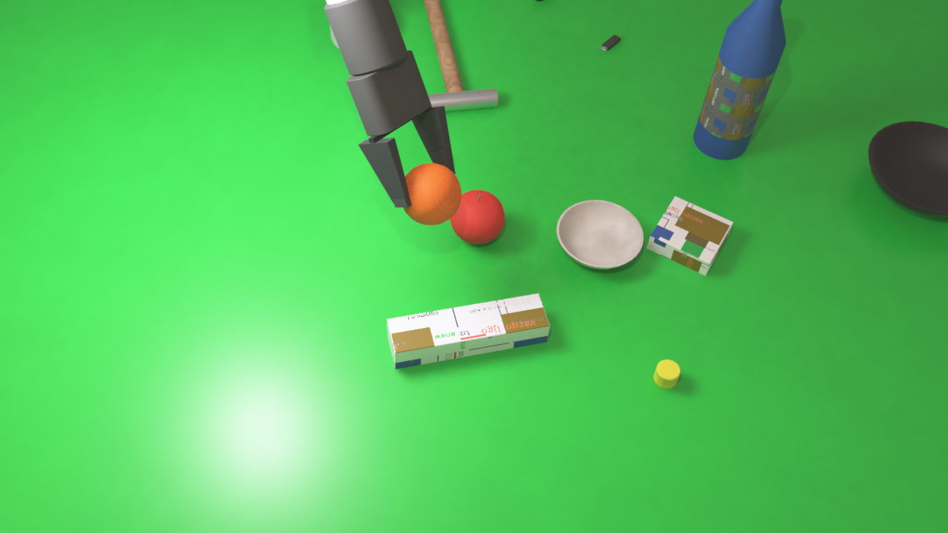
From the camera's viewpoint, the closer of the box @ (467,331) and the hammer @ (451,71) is the box.
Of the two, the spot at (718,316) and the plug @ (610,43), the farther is the plug @ (610,43).
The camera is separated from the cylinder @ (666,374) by 1.18 m.
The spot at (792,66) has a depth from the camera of 1.55 m.
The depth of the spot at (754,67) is 1.29 m.
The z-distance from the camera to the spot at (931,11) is 1.65 m.
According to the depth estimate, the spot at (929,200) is 1.39 m from the camera.
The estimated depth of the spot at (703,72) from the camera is 1.53 m.
